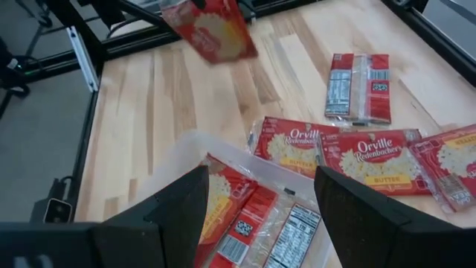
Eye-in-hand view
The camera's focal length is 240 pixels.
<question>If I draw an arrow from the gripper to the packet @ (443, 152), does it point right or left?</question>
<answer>right</answer>
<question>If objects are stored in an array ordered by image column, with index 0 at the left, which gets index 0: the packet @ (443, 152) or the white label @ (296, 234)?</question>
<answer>the white label</answer>
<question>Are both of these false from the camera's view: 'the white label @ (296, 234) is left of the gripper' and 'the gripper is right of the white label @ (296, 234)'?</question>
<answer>yes</answer>
